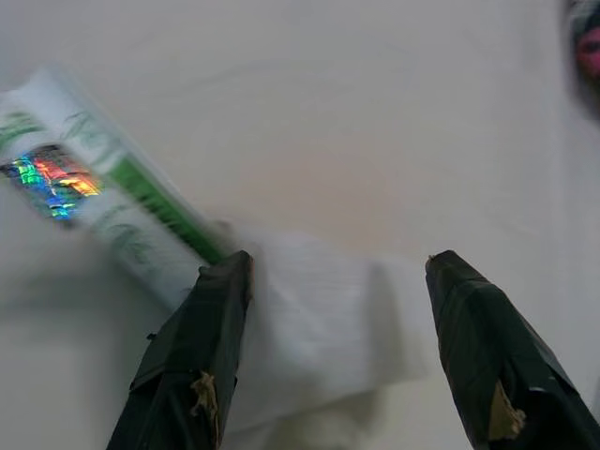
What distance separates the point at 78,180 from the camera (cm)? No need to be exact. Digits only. 11
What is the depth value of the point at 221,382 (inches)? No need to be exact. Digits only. 3
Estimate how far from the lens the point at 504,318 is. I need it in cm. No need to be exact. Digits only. 7
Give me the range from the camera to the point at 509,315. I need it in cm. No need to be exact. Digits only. 7
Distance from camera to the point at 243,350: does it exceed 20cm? No.
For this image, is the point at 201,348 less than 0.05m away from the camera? No.
